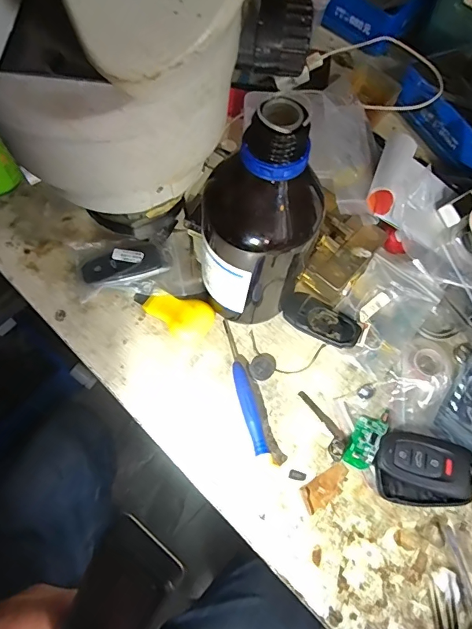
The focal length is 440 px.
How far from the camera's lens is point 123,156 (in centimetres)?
16.8

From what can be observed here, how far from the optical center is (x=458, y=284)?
0.386 metres

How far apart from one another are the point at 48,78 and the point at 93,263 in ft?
0.759

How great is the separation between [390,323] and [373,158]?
0.154 metres

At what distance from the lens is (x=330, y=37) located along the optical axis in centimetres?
52.7

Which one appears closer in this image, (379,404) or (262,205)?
(262,205)

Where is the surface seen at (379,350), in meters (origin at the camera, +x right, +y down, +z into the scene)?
(0.119, 0.030, 0.361)

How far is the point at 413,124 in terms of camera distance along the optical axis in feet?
1.531

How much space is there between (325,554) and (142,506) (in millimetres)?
764

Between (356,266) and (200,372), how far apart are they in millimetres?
159

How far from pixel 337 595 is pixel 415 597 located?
2.11 inches

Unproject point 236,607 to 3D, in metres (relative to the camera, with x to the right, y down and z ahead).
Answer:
(0.001, 0.336, 0.500)

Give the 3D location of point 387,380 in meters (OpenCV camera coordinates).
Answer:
(0.123, 0.054, 0.355)

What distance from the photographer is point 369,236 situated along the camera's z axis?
15.09 inches

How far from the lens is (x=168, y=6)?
10.0 centimetres

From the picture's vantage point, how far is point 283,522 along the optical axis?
12.24 inches

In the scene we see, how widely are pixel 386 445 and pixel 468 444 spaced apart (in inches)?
2.73

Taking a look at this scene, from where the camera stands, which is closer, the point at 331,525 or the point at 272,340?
the point at 331,525

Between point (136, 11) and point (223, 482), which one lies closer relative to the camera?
point (136, 11)

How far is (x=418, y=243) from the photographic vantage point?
0.387m

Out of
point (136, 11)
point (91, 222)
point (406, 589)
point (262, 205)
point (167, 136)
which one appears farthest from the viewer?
point (91, 222)

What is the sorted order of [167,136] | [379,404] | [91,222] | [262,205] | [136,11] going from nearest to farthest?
[136,11], [167,136], [262,205], [379,404], [91,222]

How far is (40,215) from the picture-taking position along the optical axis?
395 mm
